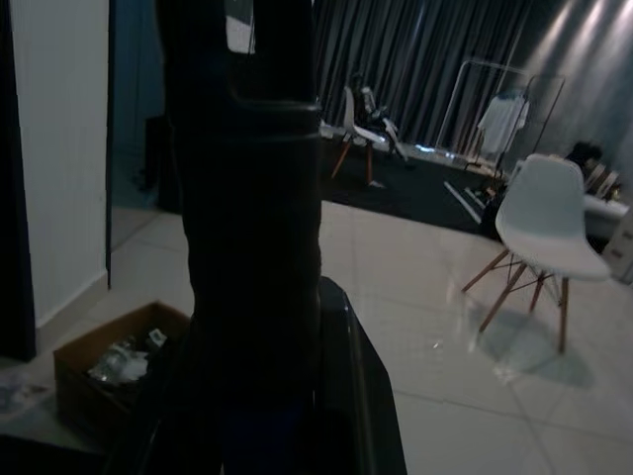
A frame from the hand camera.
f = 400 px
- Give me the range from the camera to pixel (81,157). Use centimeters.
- about 98.8 centimeters
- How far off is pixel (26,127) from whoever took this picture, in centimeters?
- about 79.7 centimeters
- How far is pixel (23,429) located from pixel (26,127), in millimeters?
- about 596 millimeters
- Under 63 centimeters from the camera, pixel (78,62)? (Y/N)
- N
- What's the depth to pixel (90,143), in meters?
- about 1.010 meters
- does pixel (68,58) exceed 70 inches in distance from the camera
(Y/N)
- N
